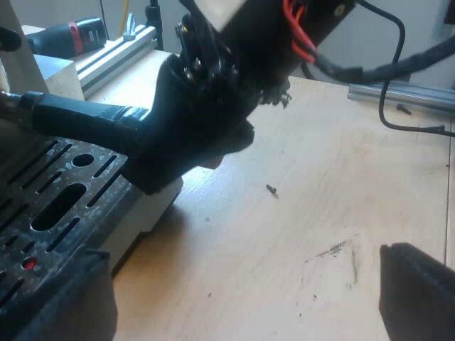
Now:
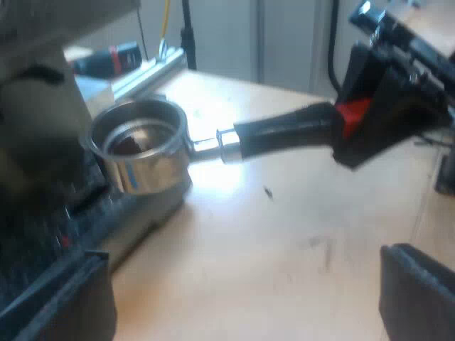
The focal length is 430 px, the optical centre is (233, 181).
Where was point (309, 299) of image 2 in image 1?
[340, 320]
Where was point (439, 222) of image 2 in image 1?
out of view
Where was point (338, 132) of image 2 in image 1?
moved
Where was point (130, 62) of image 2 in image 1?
[93, 40]
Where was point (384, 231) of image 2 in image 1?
[411, 232]
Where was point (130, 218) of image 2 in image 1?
[112, 227]
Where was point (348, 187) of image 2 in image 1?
[362, 181]
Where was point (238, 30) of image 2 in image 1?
hidden
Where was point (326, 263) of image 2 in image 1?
[352, 274]
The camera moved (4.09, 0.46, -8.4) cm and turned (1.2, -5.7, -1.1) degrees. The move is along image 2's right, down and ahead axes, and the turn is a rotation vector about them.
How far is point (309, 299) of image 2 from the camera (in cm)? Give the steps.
In image 1: (340, 320)
Lens distortion: small
Corrected for the turn = (340, 320) rotated by (-1.2, 5.7, 1.1) degrees = (385, 337)
Shift in x = 385 - 309 = 76 px
Pixels from centre = 385 - 233 = 152 px
Depth = (focal length · move right - pixels from centre · move ahead) / shift = (430 · 4.09 - 152 · (-8.4)) / 76 = (1758.7 - (-1276.8)) / 76 = 3035.5 / 76 = 39.9 cm
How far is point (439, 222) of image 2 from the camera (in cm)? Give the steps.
In image 1: out of view, so can't triangulate
Estimated depth ≈ 47.8 cm
